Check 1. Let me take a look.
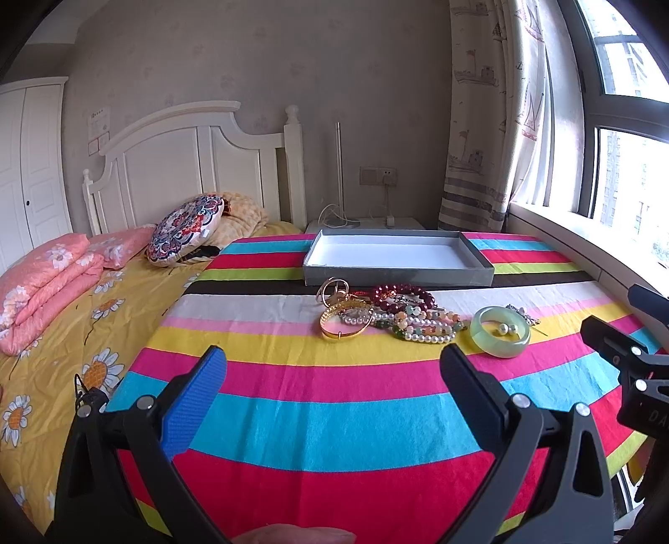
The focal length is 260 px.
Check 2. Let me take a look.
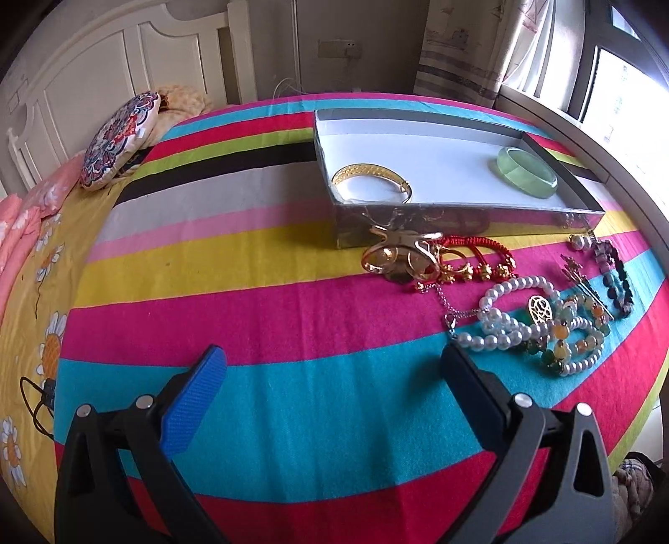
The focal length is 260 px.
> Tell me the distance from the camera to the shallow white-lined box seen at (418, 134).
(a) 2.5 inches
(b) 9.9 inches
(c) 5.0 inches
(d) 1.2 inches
b
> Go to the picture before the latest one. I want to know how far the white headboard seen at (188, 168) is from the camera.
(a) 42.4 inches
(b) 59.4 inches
a
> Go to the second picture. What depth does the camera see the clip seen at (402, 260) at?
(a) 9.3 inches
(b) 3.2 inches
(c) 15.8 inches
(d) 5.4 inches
d
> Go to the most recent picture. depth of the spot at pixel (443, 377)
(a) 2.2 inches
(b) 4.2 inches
b
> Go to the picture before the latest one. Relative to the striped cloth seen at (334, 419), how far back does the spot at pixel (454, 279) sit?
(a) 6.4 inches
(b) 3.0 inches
a
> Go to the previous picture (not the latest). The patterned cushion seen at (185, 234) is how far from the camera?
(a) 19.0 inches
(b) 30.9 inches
b
